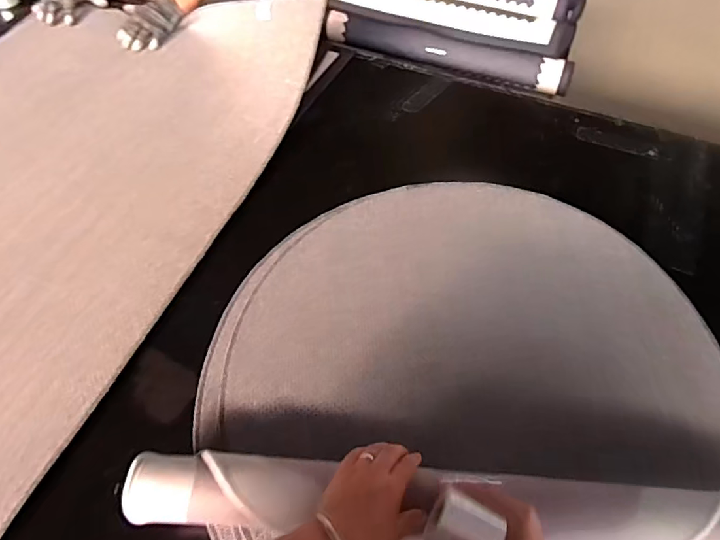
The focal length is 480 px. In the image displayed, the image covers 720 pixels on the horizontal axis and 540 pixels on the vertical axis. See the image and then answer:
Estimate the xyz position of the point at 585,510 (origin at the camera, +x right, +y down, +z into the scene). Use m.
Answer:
(0.278, 0.296, 0.557)

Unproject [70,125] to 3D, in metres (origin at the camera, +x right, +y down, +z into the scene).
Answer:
(-0.609, -0.302, 1.096)

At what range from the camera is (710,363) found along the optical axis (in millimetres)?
717

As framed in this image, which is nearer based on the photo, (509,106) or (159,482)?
(159,482)

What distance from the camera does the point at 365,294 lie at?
809 millimetres

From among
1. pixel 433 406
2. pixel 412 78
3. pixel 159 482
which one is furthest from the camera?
pixel 412 78

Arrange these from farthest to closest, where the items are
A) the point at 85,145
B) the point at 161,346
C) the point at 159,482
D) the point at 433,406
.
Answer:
1. the point at 85,145
2. the point at 161,346
3. the point at 433,406
4. the point at 159,482

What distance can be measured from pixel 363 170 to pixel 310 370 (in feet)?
1.558

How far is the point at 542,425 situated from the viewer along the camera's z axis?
0.687m

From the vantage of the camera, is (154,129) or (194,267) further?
(154,129)

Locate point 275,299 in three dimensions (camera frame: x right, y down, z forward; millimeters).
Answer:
(-135, 51, 801)

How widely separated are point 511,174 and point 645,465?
0.640 metres

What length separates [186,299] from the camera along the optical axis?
83.8 cm

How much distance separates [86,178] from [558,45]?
1.258 meters

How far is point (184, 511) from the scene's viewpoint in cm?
57.1

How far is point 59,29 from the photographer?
129.7 centimetres

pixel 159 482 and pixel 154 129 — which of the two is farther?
pixel 154 129

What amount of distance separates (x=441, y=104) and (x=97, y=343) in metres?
0.859

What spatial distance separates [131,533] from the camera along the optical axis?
0.660 metres

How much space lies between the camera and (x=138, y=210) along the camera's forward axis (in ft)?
3.096

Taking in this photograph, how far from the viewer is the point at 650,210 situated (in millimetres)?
964

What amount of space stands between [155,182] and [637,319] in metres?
0.930

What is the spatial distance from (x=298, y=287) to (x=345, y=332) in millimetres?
119
